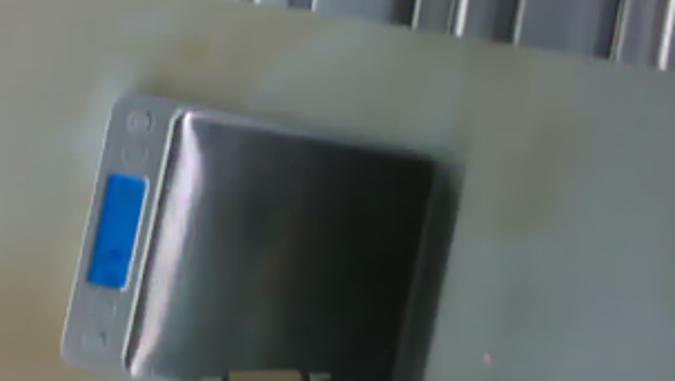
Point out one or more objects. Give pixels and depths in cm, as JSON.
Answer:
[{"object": "scale", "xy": [277, 257], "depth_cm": 37.0}]

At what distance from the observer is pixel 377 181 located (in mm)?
371

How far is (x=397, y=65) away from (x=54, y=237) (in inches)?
5.72

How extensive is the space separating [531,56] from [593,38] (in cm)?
2.6

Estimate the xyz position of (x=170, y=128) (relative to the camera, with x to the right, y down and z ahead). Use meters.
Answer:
(-0.061, -0.023, 0.366)

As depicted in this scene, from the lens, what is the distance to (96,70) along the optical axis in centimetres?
37.3

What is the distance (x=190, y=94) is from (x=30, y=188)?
0.070 meters

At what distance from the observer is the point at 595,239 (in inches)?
15.50

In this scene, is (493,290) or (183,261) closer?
(183,261)

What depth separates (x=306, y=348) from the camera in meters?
0.375

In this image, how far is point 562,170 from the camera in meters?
0.390

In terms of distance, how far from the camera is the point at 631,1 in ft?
1.272

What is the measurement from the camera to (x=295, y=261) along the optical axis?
1.216ft

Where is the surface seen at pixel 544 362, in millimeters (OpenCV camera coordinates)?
(79, 65, 397)

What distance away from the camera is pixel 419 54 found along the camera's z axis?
381 mm

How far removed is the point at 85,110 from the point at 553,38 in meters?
0.180
